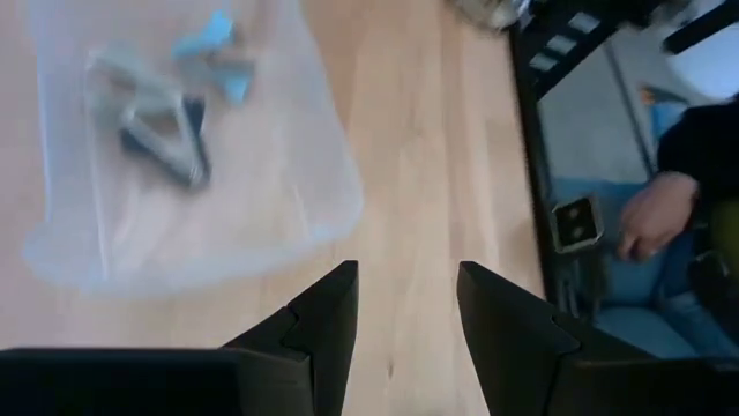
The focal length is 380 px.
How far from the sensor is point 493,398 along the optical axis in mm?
82

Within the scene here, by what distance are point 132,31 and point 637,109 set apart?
8.658 feet

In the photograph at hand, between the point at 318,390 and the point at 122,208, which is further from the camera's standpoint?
the point at 122,208

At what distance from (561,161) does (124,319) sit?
184.0 cm

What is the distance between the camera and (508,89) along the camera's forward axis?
0.429 metres

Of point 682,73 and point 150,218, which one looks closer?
point 150,218

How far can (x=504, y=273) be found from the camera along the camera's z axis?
32.3 cm

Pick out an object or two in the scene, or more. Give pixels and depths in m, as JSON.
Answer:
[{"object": "tub", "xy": [312, 220], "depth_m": 0.275}]

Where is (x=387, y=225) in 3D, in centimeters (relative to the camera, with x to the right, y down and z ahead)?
(1.1, 1.1, 29.8)

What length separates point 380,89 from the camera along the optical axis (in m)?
0.352

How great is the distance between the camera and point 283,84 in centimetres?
31.3

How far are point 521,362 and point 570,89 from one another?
7.499 feet

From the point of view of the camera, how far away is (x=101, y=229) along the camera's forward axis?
22.2 cm

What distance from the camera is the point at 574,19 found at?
59.6cm

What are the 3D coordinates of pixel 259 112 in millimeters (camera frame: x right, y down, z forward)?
(-90, -78, 294)

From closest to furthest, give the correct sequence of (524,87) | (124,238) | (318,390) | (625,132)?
(318,390), (124,238), (524,87), (625,132)

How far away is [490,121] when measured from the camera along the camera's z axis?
39.4 cm

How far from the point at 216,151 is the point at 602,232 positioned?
0.311 m
